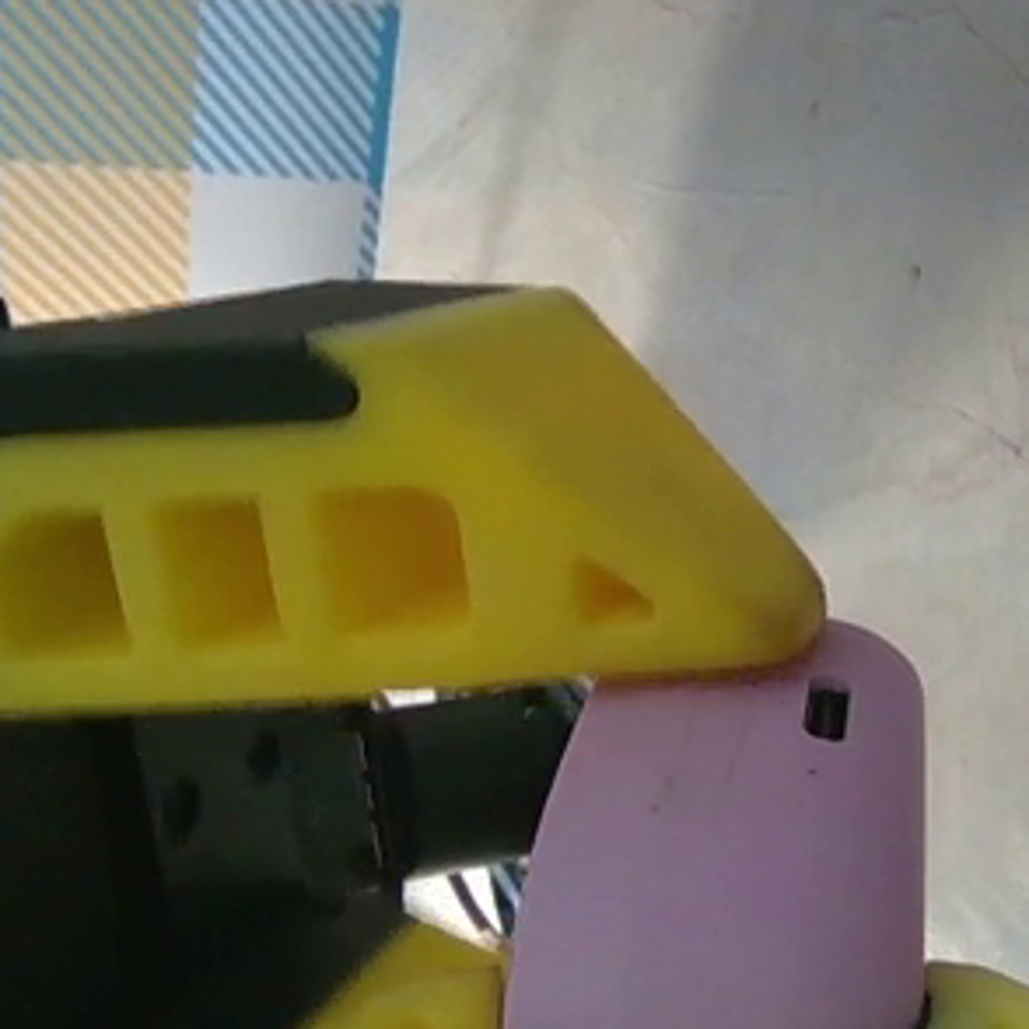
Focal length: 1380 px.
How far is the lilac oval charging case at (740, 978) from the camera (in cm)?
8.7
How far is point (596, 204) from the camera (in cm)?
46.8
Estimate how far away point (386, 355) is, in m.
0.10
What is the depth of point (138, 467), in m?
0.10
